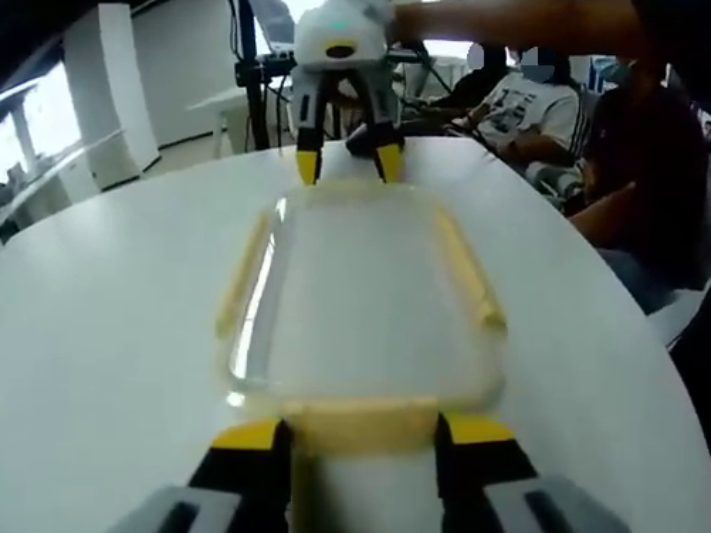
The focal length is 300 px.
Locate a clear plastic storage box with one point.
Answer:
(356, 296)

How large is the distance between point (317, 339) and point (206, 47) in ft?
15.462

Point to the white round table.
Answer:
[80, 353]

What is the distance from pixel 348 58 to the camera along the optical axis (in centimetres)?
20.9

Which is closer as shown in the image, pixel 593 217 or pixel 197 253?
pixel 197 253

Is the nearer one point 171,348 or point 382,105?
point 171,348

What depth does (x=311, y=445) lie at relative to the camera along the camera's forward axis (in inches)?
3.90

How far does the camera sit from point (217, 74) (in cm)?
328.1

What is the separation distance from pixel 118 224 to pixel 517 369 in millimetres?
443

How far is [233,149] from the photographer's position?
2272 mm

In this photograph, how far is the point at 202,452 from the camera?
0.353ft

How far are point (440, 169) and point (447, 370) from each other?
25.8cm

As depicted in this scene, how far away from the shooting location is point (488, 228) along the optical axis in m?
0.232

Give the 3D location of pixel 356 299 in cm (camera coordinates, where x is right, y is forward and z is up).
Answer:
(0.1, 18.0, -2.0)

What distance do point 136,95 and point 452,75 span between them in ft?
13.761

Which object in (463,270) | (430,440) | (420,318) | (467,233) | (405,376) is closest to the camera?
(430,440)

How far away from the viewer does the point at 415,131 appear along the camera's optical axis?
133.1 cm

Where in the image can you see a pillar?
(101, 84)

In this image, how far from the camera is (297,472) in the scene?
0.337ft

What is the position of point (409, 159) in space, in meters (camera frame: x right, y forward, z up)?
(0.067, 0.356, 0.135)
